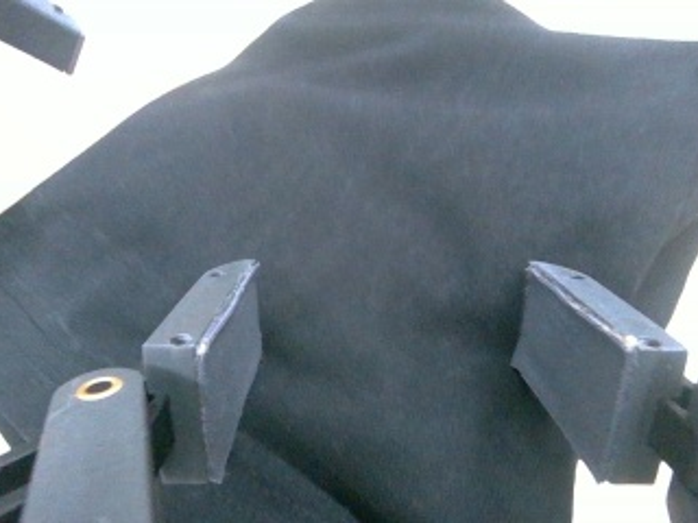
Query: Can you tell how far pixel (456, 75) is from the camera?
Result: 0.165 m.
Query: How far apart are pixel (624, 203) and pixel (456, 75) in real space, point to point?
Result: 0.073 m.
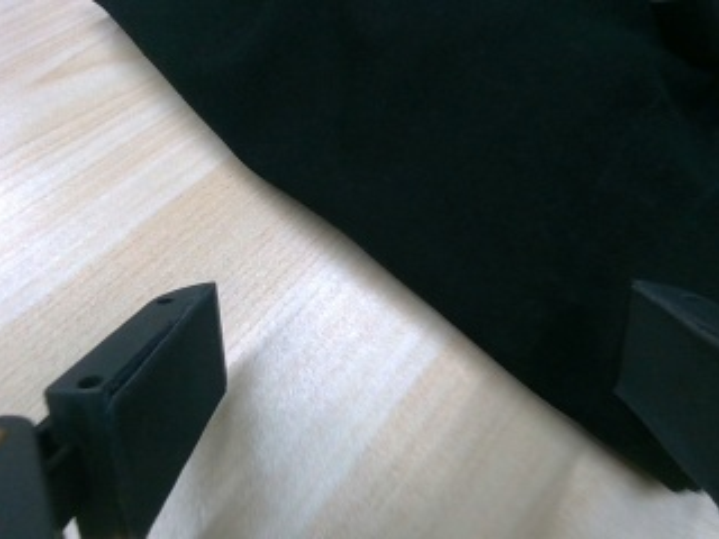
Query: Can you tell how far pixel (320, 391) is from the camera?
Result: 0.114 m.
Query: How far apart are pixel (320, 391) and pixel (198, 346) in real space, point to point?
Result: 0.038 m.
